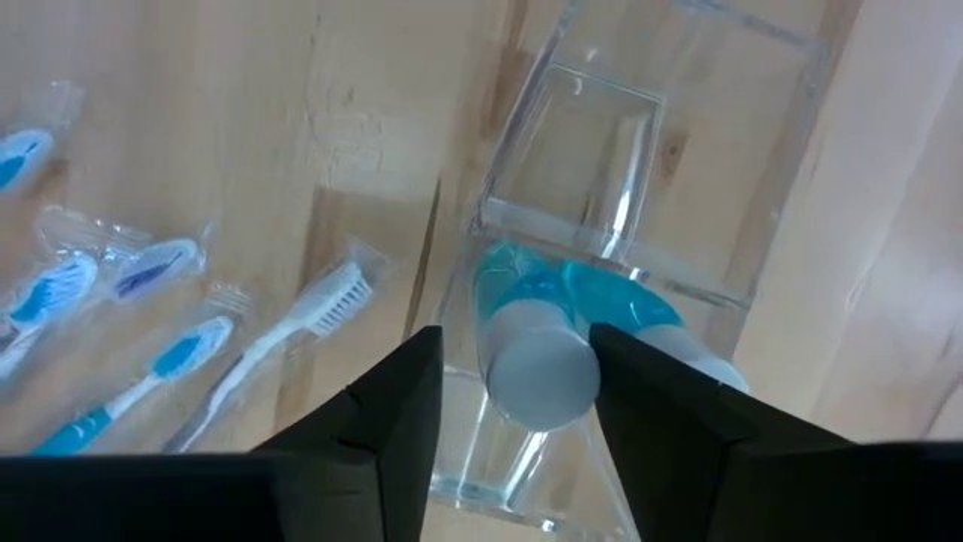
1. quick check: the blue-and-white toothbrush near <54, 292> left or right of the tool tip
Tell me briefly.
Horizontally, the blue-and-white toothbrush near <54, 292> is offset from the gripper to the left.
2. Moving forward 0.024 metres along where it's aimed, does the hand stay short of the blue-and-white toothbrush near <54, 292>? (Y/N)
Y.
